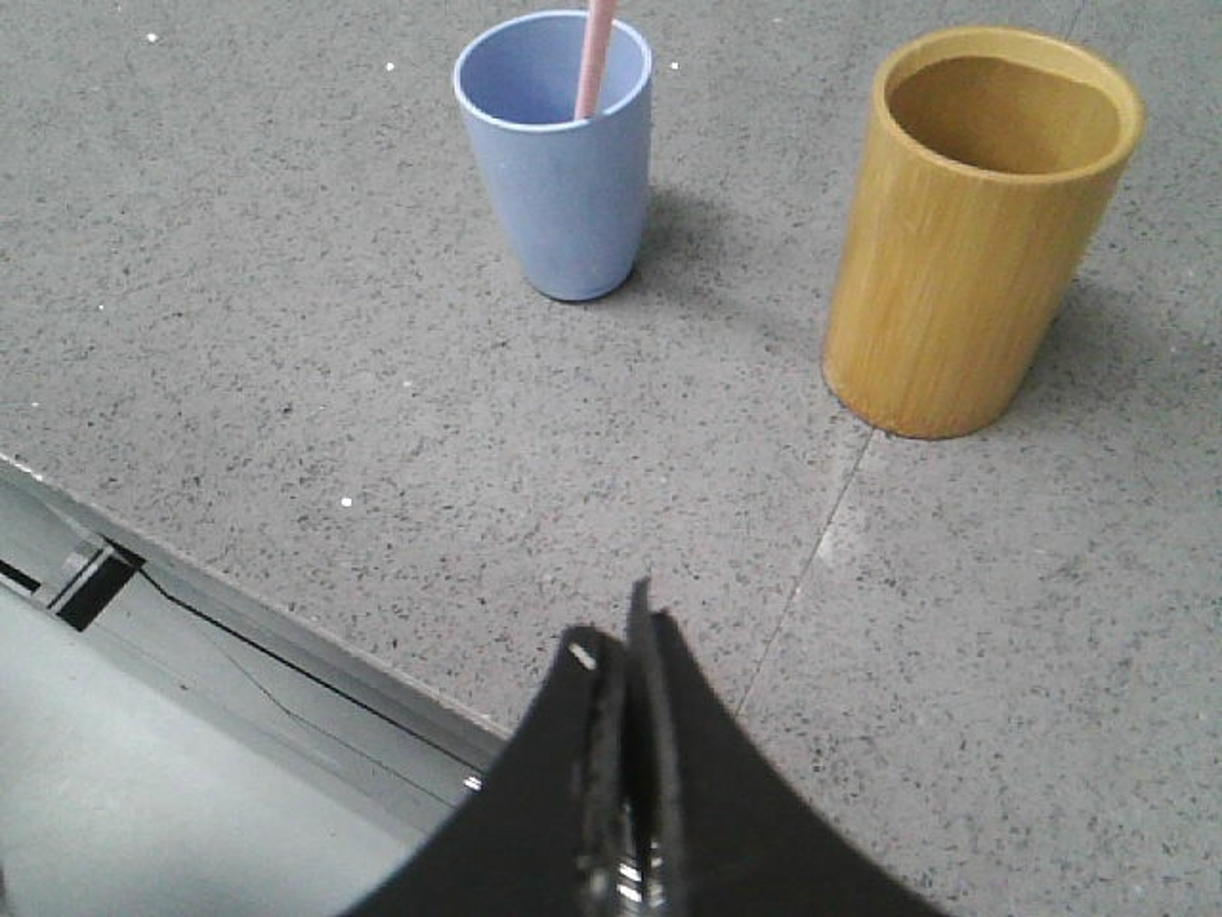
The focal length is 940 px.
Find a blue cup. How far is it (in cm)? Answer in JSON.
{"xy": [556, 161], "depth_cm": 35.9}
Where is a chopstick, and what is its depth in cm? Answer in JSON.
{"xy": [594, 58], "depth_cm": 31.9}
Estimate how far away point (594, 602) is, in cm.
35.1
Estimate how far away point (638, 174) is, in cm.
39.1
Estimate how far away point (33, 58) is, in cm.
59.7
